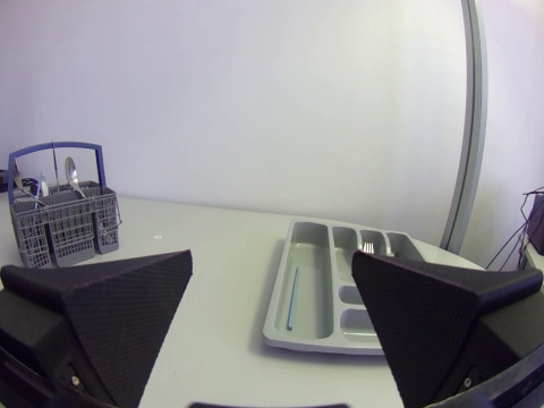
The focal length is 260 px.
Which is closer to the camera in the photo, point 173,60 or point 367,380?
point 367,380

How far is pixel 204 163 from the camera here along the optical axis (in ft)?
2.58

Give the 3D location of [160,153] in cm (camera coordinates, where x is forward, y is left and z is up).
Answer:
(77.6, 36.5, 16.1)

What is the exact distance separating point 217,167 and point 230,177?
0.05 m

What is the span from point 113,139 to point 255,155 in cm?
50.7

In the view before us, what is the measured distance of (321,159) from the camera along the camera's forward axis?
0.79 m

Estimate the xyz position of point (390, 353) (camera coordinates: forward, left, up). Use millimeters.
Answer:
(68, -39, -50)

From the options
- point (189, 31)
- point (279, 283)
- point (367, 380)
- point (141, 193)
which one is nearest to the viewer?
point (367, 380)

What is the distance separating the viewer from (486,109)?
481 millimetres

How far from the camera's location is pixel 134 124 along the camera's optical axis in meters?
0.75

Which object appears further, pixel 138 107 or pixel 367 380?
pixel 138 107

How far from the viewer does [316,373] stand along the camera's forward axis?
0.25 metres

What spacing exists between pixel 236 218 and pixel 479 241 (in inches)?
40.25

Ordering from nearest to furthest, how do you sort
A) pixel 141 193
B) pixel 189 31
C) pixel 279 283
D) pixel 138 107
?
pixel 279 283 < pixel 189 31 < pixel 138 107 < pixel 141 193

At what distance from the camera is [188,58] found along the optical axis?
0.70 metres

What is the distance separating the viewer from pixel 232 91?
73.1cm

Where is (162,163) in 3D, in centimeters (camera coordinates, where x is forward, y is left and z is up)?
(78.5, 35.9, 12.9)

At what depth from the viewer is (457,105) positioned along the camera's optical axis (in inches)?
28.67

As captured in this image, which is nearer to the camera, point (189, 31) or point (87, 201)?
point (87, 201)

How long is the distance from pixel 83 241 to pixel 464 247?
4.095 ft

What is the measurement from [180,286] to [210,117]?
74.3cm

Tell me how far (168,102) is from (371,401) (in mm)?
874

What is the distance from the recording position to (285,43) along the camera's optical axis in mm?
690
